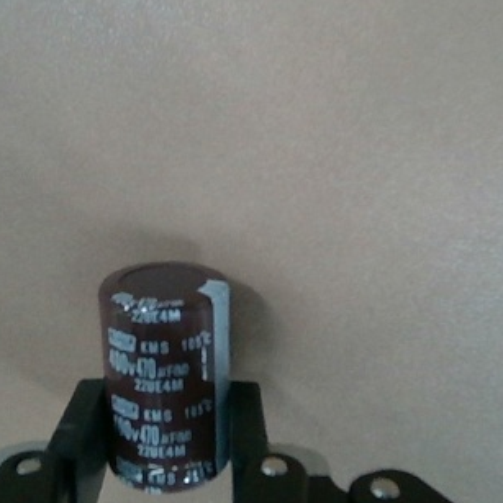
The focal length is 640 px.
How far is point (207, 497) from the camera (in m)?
0.176
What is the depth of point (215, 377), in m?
0.144
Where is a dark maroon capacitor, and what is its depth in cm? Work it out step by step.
Position in the image: (166, 308)
Opposite edges: (163, 262), (163, 492)
Size in the image = 492 - 262 = 230 px
True size ≈ 5.2 cm
Depth = focal length * true size / size in the image = 640 * 5.2 / 230 = 14.5 cm
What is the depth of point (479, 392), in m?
0.167
